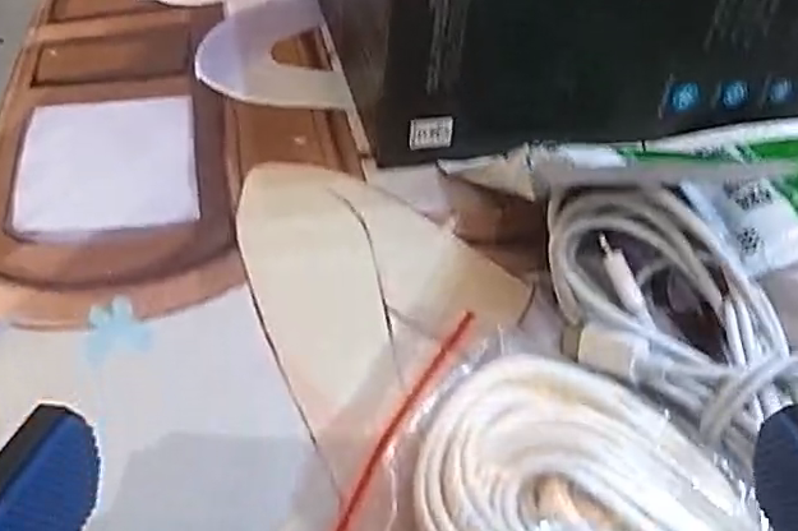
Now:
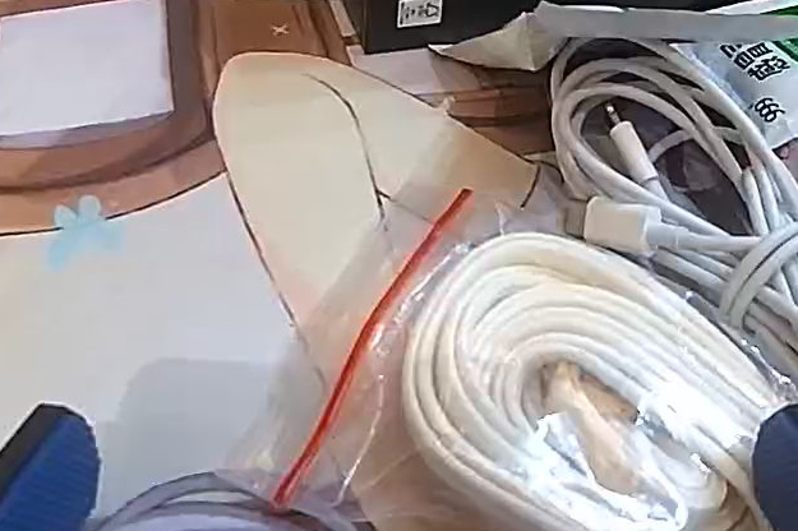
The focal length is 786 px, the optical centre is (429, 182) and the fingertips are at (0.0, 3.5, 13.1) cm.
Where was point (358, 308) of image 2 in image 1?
[373, 423]
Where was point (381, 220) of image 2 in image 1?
[390, 337]
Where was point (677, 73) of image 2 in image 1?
[666, 208]
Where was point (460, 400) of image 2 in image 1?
[462, 505]
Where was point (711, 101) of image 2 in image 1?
[697, 236]
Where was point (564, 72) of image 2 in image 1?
[562, 203]
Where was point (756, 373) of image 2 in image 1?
[729, 489]
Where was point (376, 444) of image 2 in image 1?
out of view
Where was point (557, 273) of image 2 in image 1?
[553, 395]
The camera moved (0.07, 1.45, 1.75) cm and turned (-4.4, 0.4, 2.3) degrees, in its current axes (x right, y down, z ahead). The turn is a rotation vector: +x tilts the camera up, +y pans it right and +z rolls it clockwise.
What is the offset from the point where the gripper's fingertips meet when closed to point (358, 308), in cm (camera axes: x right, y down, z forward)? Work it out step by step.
In image 1: (373, 423)
Lens distortion: too large to triangulate
Depth by eye: about 15.4 cm
Right of the camera = (x - centre x) * depth / focal length = (358 - 429) * 15.4 / 786 = -1.4 cm
Down from the camera = (y - centre y) * depth / focal length = (308 - 182) * 15.4 / 786 = 2.5 cm
Offset = (right, down, depth) - fingertips = (-1.4, 2.5, 15.4) - (0.0, 3.5, 13.1) = (-1.4, -1.0, 2.3) cm
Between the fingers? no
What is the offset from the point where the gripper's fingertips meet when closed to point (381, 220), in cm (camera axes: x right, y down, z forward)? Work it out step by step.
In image 1: (390, 337)
Lens distortion: small
Corrected for the turn = (390, 337) rotated by (4.4, -0.4, -2.3) degrees = (390, 277)
Parallax in y = 277 - 220 = 57 px
Pixels from centre = 277 - 182 = 95 px
Depth = (focal length * move down - pixels from centre * move ahead) / parallax = (786 * 1.45 - 95 * 1.75) / 57 = (1139.7 - 166.25) / 57 = 973.45 / 57 = 17.1 cm
Right of the camera = (x - centre x) * depth / focal length = (381 - 429) * 17.1 / 786 = -1.0 cm
Down from the camera = (y - centre y) * depth / focal length = (220 - 182) * 17.1 / 786 = 0.8 cm
Offset = (right, down, depth) - fingertips = (-1.0, 0.8, 17.1) - (0.0, 3.5, 13.1) = (-1.0, -2.7, 4.0) cm
Between the fingers? no
